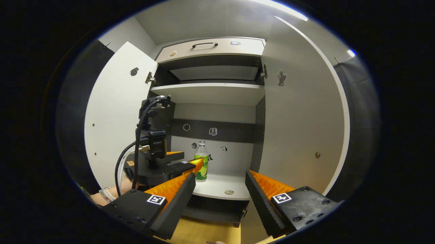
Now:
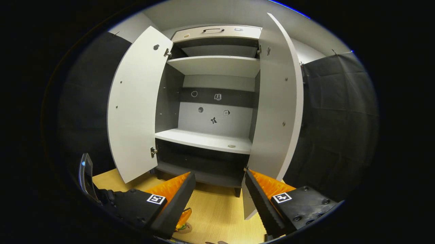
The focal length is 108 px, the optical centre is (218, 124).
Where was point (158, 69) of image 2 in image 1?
[139, 102]
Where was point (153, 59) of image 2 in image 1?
[131, 88]
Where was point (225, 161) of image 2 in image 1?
hidden
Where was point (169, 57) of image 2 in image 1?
[153, 84]
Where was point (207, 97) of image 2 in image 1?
[200, 132]
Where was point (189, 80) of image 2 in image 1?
[180, 110]
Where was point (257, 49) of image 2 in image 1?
[258, 70]
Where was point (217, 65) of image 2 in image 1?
[210, 94]
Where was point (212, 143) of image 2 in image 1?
[207, 189]
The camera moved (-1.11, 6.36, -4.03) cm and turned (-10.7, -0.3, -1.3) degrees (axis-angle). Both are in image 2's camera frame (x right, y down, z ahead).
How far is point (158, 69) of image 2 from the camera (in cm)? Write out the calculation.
Match in image 1: (139, 102)
Lens distortion: too large to triangulate
Estimated depth: about 19.8 cm
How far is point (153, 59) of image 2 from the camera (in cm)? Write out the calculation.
Match in image 1: (131, 88)
Lens distortion: too large to triangulate
Estimated depth: about 16.8 cm
